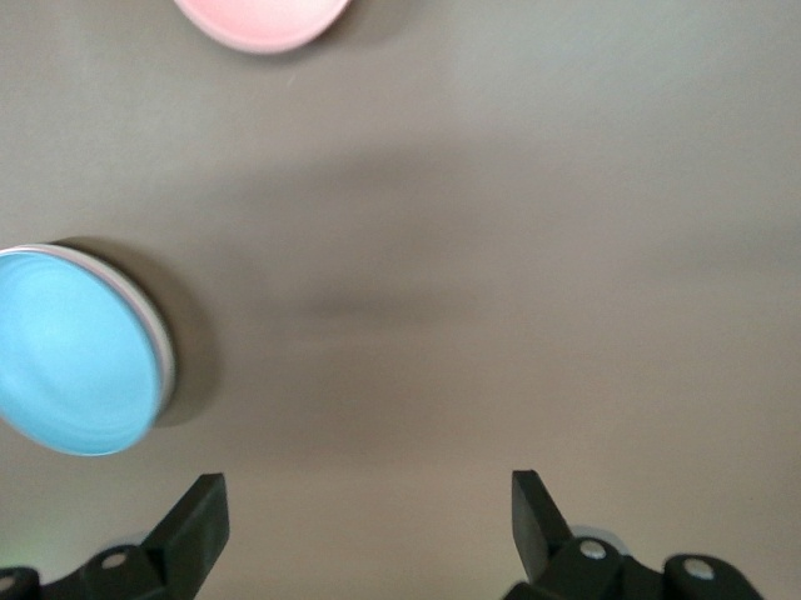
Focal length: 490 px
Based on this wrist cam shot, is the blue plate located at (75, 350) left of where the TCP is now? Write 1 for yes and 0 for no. 1
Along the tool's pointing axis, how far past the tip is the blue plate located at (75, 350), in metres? Projected onto the approach axis, the distance from the fingertips to the blue plate located at (75, 350) comes to 0.278 m.
